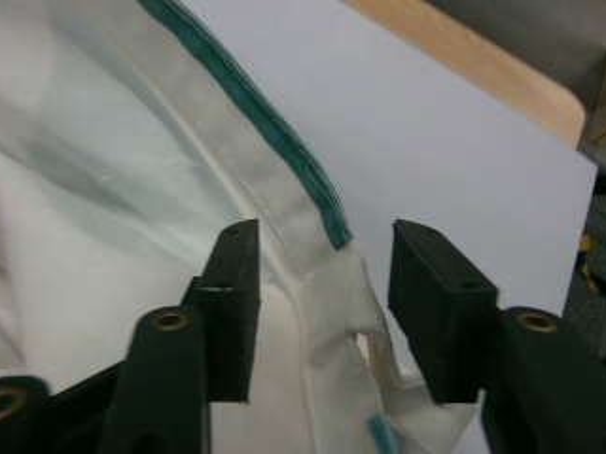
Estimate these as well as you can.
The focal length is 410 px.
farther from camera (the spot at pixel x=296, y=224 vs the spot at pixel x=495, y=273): The spot at pixel x=495, y=273.
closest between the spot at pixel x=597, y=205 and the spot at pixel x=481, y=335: The spot at pixel x=481, y=335.
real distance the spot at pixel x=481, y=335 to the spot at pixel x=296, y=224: 61 mm.
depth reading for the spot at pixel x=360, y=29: 283 mm.
